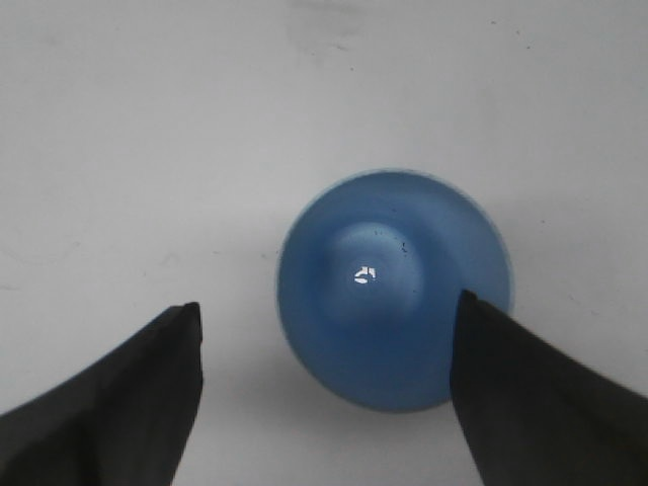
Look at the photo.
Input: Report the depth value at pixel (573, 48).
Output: 249 millimeters
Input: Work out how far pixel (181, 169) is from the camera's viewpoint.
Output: 240 millimeters
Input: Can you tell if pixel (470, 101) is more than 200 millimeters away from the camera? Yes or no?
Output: yes
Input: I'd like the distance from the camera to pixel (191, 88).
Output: 244 millimeters
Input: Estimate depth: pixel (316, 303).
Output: 231 millimeters
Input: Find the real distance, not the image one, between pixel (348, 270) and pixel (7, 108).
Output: 182 millimeters
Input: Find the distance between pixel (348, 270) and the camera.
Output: 236 millimeters
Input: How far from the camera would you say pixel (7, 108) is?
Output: 241 millimeters
